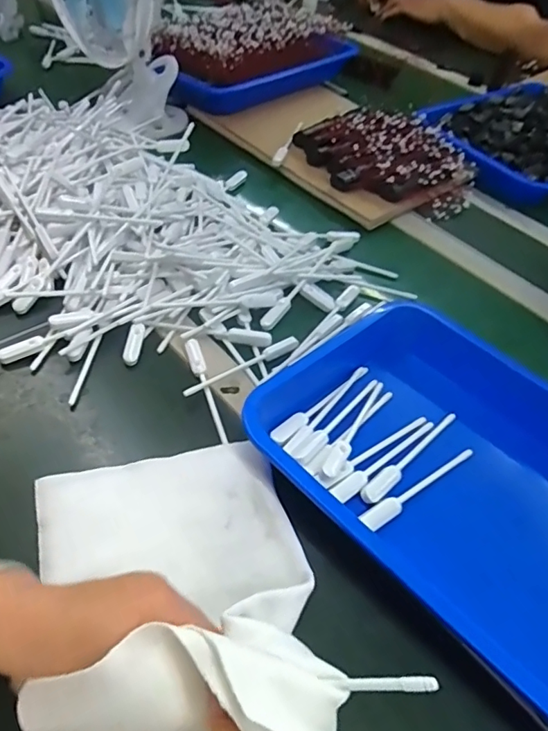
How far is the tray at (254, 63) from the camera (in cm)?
88.7
